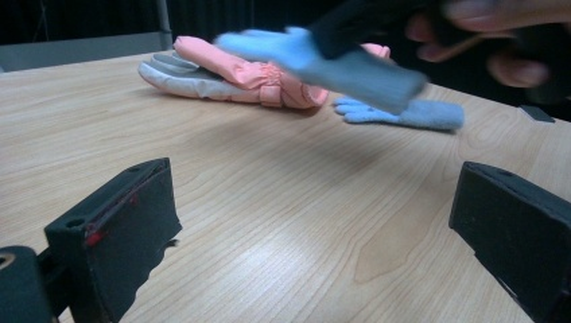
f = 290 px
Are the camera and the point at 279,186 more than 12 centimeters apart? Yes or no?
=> yes
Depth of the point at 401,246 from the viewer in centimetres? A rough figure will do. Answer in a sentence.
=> I'd estimate 17 centimeters.
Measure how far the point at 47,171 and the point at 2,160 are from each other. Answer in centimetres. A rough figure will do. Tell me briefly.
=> Looks like 4 centimeters.
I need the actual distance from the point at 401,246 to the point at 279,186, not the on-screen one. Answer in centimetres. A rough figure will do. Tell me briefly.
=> Somewhere around 9 centimeters.
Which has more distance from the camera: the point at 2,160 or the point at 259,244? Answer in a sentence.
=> That's the point at 2,160.
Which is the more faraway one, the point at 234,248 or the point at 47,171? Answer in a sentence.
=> My answer is the point at 47,171.
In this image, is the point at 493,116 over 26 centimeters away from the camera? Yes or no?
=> yes
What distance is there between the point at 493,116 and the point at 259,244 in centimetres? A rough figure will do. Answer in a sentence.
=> My estimate is 33 centimeters.
